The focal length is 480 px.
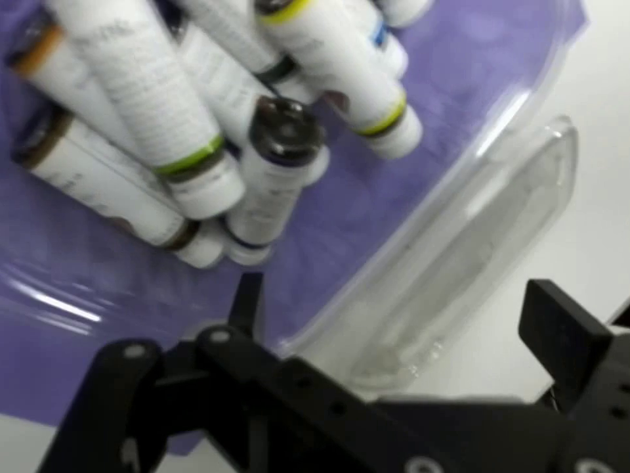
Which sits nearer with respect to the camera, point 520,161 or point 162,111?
point 162,111

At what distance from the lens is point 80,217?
7.29 inches

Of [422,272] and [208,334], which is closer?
[208,334]

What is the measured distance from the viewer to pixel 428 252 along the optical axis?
0.298m

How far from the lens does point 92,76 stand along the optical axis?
0.141 m

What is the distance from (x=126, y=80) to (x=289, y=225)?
115 mm

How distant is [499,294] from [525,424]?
0.289m

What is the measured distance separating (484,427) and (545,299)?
0.230 feet

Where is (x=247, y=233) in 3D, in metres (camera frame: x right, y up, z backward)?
(-0.027, 0.001, -0.190)

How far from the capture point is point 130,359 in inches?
4.04

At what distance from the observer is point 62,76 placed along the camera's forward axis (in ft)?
0.456

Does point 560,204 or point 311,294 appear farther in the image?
point 560,204

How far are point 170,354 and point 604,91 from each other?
30.4 centimetres

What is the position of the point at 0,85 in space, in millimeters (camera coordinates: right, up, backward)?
(-100, 48, -151)

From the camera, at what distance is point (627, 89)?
1.015 feet

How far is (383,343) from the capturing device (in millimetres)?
325

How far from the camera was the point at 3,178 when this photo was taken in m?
0.165

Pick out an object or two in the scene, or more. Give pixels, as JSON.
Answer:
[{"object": "clear handle", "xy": [468, 255]}]
